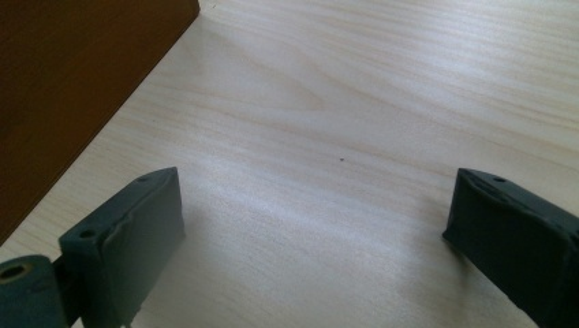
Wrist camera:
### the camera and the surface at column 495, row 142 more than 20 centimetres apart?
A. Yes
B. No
B

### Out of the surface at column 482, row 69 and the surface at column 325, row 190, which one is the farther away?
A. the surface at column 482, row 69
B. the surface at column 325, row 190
A

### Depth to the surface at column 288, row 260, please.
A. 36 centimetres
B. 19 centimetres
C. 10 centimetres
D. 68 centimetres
C

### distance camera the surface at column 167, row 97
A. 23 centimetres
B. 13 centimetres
B

